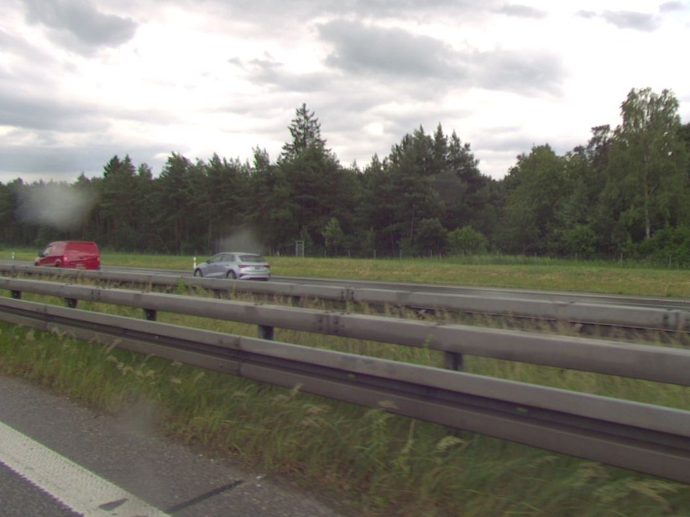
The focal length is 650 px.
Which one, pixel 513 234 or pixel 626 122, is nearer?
pixel 626 122

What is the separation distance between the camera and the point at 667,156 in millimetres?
49366

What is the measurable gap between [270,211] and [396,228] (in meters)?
21.0

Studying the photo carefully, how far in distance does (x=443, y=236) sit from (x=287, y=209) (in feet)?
76.4

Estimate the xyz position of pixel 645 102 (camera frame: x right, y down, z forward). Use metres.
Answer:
(24.11, -12.19, 49.68)

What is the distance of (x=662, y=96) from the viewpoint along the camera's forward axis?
160 feet

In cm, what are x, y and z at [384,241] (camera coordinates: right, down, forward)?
(447, -187, 7178)

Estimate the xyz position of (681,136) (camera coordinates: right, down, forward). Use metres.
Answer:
(29.56, -10.35, 54.11)

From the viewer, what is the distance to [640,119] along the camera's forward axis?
48885 mm

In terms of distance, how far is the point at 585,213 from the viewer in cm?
5287

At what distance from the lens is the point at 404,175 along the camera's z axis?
63962 millimetres

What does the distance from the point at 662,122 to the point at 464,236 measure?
1885 centimetres

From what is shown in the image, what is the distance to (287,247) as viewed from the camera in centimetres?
7911

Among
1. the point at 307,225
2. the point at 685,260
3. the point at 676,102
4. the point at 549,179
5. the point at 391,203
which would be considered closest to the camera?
the point at 685,260

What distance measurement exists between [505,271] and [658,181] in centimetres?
1796

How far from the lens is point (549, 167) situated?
64985mm

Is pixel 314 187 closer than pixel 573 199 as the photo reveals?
No

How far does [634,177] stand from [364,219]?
104 ft

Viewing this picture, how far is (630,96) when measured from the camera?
49508 millimetres

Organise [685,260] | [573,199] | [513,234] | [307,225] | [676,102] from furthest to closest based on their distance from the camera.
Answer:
[307,225] → [513,234] → [573,199] → [676,102] → [685,260]

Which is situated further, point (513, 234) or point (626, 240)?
point (513, 234)

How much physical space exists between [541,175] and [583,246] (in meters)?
15.4

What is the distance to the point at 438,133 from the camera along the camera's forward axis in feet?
229
